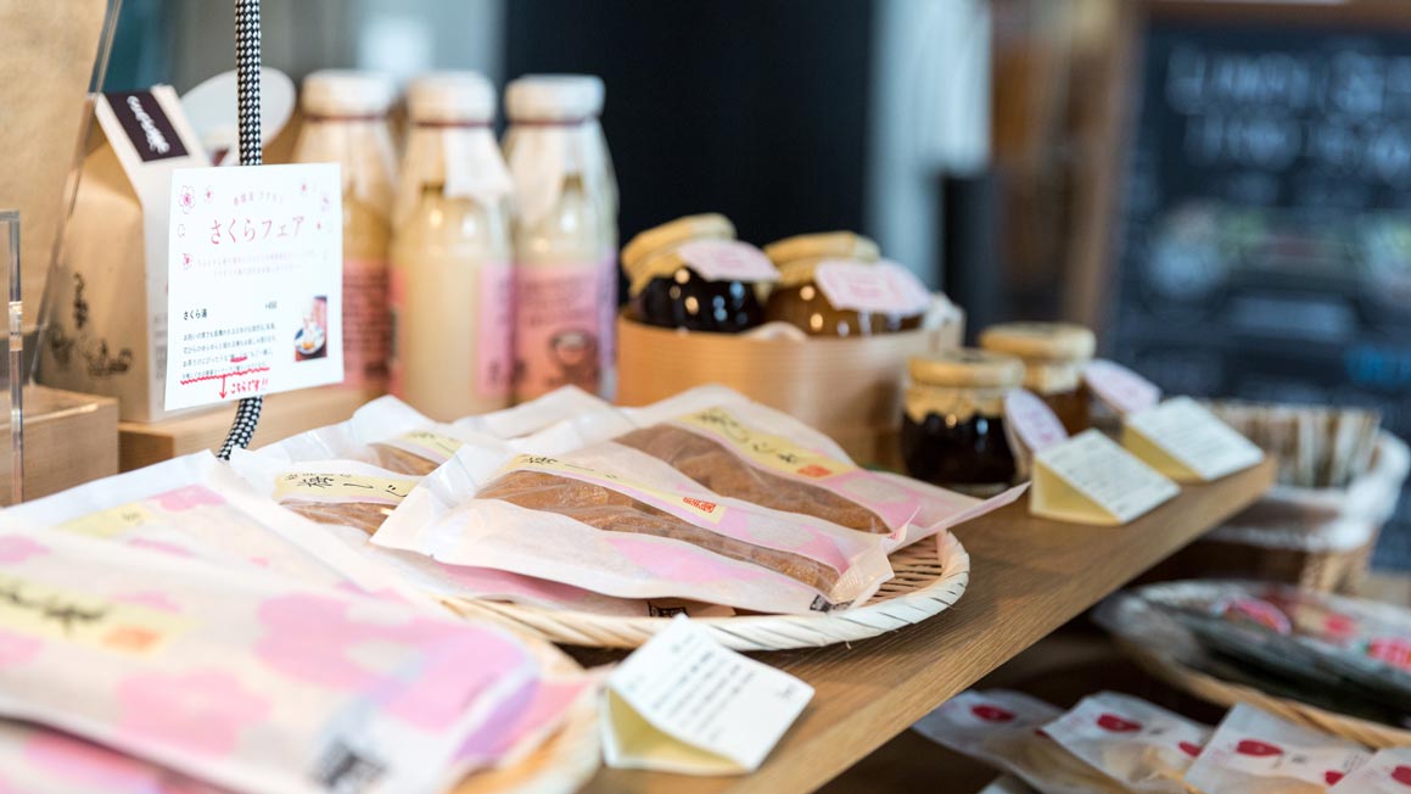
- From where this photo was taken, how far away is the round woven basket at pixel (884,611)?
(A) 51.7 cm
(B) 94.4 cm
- (B)
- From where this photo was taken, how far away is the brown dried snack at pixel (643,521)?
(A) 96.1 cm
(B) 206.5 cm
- (A)
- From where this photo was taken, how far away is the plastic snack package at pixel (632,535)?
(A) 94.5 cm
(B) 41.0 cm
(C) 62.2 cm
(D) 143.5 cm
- (A)
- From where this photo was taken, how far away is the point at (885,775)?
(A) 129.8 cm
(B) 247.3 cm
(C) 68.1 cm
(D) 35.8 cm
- (A)
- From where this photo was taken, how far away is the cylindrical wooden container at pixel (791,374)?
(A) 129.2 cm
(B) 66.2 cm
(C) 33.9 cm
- (A)
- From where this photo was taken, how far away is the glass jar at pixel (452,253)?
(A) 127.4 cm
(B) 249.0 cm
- (A)
